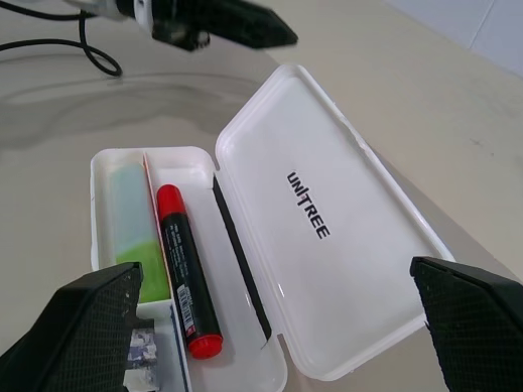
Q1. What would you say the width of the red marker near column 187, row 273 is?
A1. 19 mm

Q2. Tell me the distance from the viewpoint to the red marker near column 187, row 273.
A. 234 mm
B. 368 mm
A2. A. 234 mm

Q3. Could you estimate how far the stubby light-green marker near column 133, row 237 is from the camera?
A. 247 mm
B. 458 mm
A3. A. 247 mm

